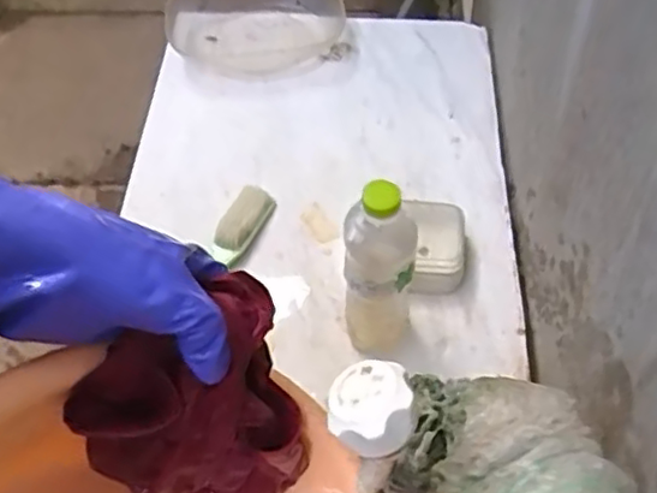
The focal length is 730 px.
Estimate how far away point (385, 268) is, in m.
0.612
